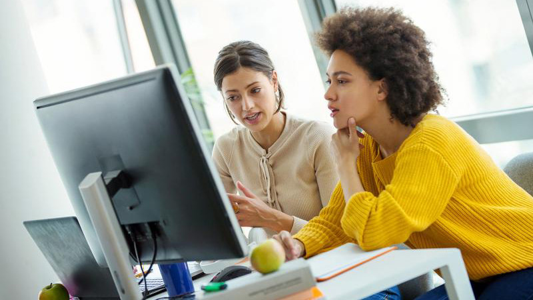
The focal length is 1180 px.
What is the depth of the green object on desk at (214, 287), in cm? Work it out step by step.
Edge pixels: (200, 288), (227, 286)
Actual size ≈ 4.8 cm
Size in the image = √((227 − 200)² + (288 − 286)²) = 27 px
Depth = focal length × actual size / size in the image = 1180 × 4.8 / 27 = 209.8 cm
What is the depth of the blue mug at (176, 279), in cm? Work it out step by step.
Edge pixels: (172, 263), (182, 295)
Actual size ≈ 6.9 cm
Size in the image = √((182 − 172)² + (295 − 263)²) = 34 px
Depth = focal length × actual size / size in the image = 1180 × 6.9 / 34 = 239.5 cm
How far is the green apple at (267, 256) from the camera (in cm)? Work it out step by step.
Edge pixels: (267, 238), (267, 273)
Actual size ≈ 6.3 cm
Size in the image = 273 − 238 = 35 px
Depth = focal length × actual size / size in the image = 1180 × 6.3 / 35 = 212.4 cm
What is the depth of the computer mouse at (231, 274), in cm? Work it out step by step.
Edge pixels: (210, 282), (251, 268)
Actual size ≈ 8.9 cm
Size in the image = √((251 − 210)² + (282 − 268)²) = 43 px
Depth = focal length × actual size / size in the image = 1180 × 8.9 / 43 = 244.2 cm
